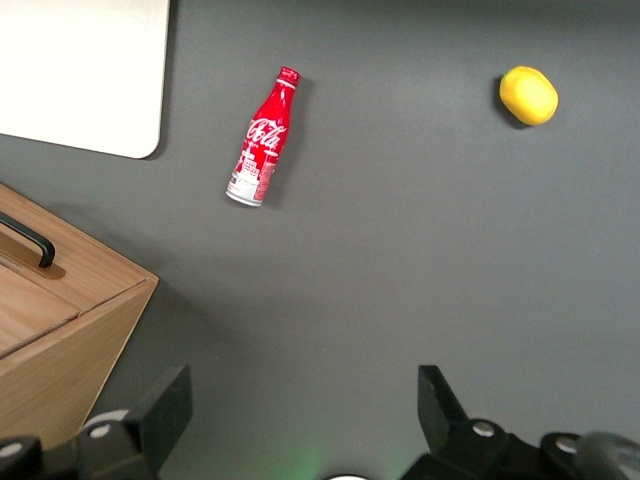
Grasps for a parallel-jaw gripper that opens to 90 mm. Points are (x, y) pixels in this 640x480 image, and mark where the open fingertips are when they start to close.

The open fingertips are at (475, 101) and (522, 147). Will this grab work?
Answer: No

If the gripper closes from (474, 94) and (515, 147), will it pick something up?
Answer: No

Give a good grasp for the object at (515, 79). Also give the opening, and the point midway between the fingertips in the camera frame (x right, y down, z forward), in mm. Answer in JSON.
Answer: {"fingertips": [[501, 121], [549, 72]], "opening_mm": 82, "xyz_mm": [261, -187, 498]}

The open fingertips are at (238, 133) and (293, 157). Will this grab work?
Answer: Yes

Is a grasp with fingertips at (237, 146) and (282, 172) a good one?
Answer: Yes

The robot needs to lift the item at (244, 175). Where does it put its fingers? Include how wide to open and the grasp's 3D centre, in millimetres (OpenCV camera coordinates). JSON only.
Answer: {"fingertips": [[245, 127], [292, 147]], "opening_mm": 70, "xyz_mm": [-77, -142, 530]}

